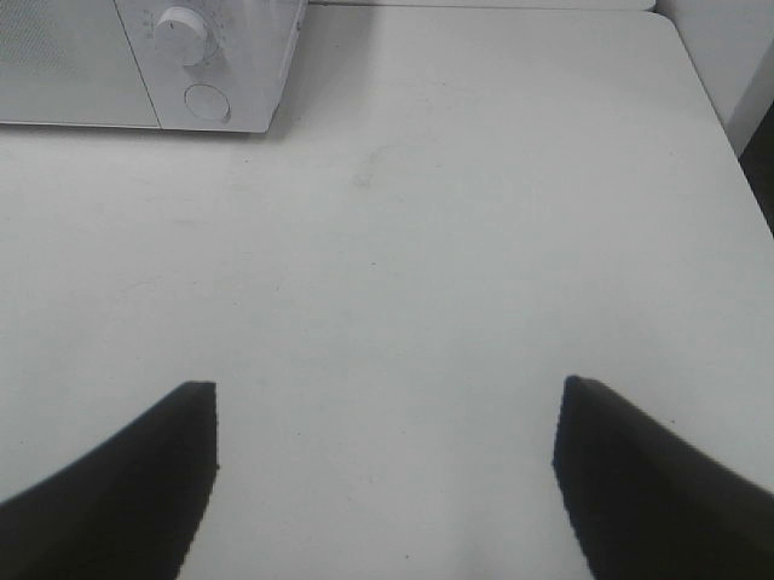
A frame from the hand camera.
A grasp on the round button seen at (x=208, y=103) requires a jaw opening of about 35 mm.
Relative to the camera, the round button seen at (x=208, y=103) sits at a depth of 493 mm.
